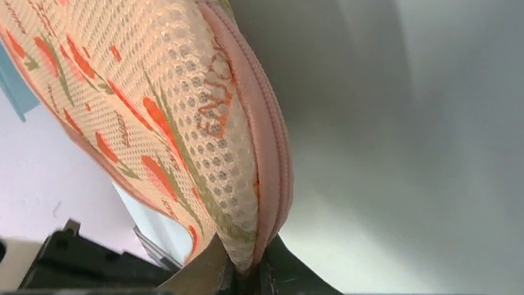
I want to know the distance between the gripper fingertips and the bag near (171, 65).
0.072 m.
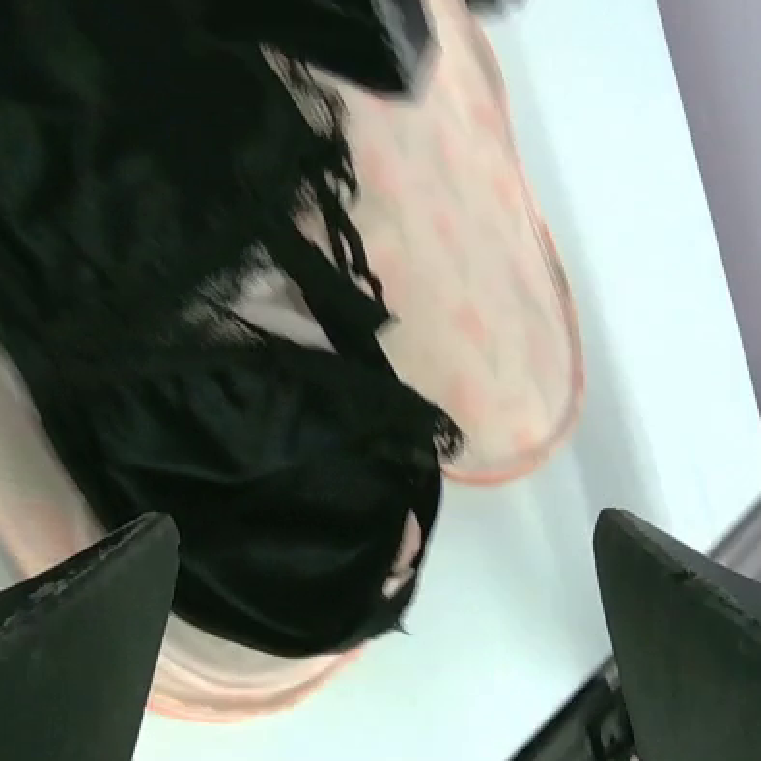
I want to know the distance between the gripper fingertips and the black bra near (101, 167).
0.176 m.
